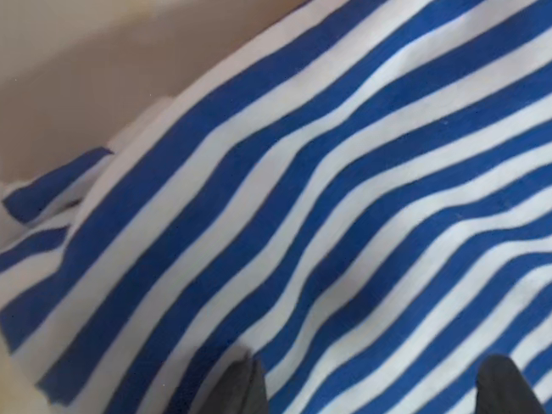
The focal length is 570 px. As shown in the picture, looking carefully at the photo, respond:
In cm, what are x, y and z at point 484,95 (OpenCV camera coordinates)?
(3.7, -1.8, 9.4)

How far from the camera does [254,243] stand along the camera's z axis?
98 mm

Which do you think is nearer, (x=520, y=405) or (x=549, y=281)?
(x=520, y=405)

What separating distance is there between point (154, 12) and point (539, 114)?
0.234 feet

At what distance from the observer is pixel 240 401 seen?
90 millimetres

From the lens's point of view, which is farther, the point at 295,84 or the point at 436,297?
the point at 436,297

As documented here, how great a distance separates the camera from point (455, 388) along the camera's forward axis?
0.413ft

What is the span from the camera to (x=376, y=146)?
9.9 cm

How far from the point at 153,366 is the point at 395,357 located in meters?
0.047

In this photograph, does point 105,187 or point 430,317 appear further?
point 430,317

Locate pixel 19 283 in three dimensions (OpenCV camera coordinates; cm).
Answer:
(-3.8, 1.0, 9.7)

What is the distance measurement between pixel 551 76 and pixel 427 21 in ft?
0.083

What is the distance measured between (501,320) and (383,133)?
0.166 feet

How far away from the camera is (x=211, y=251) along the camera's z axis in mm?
96

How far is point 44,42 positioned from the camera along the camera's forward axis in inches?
3.98

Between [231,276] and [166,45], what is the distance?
0.130 ft

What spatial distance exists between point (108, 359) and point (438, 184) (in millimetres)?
61

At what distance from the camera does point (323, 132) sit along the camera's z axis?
95 millimetres

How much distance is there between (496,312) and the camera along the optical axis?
0.121 meters

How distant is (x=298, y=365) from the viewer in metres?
0.115

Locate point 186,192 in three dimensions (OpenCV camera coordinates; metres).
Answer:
(-0.013, -0.003, 0.091)
